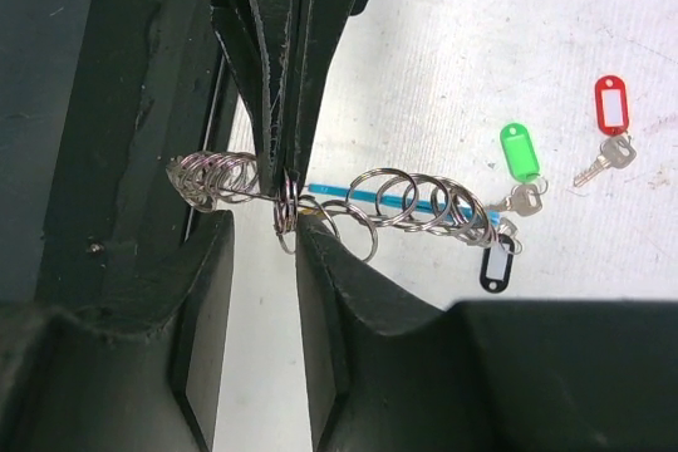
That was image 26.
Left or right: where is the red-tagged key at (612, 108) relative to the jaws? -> Right.
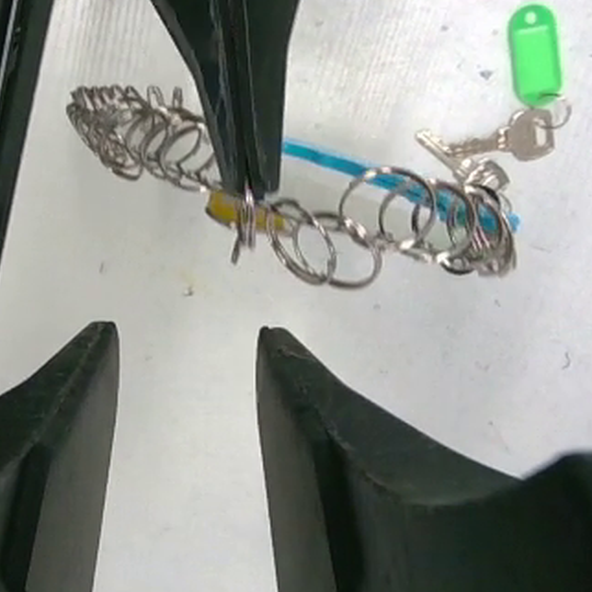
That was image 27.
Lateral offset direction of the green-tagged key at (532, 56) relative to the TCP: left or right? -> Right.
